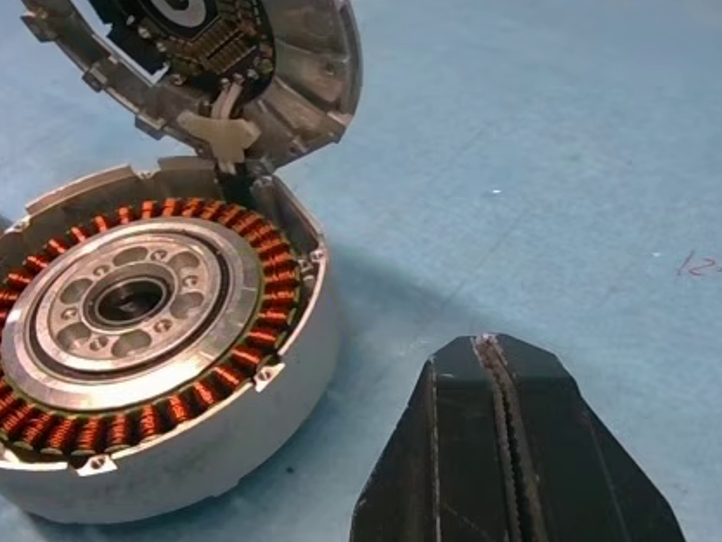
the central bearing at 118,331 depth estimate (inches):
6.4
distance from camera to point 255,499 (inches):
6.3
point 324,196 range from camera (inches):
9.1
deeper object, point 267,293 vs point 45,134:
point 45,134
